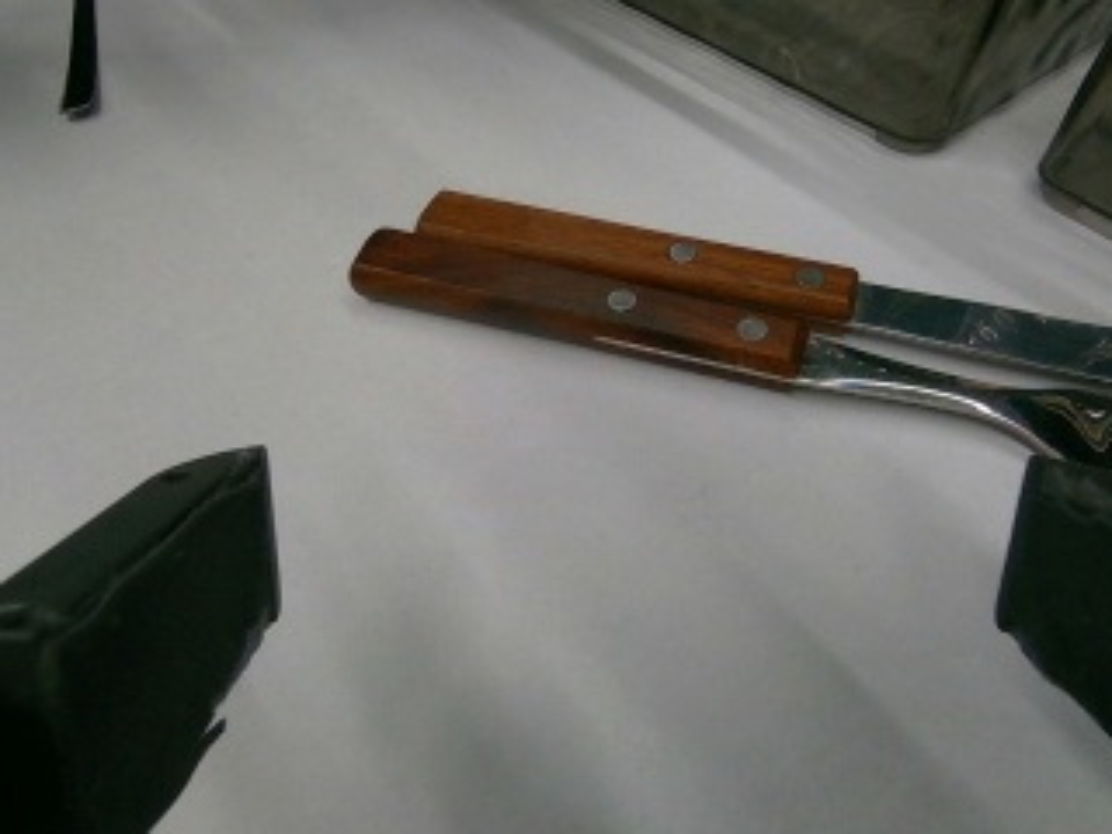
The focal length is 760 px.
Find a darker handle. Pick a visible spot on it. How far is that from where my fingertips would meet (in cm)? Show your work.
Where the fingertips would meet: at (617, 475), depth ≈ 11.2 cm
Darker handle: at (453, 279), depth ≈ 15.9 cm
Ahead = object depth - fingertip depth = 15.9 - 11.2 = 4.7 cm
Right of the fingertips ≈ -3.1 cm
Down from the fingertips ≈ -3.8 cm
Straight-line distance = sqrt(ahead^2 + right^2 + down^2) = sqrt(4.7^2 + (-3.1)^2 + (-3.8)^2) = 6.8 cm
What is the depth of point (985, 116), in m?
0.196
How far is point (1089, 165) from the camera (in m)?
0.166
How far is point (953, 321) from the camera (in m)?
0.150
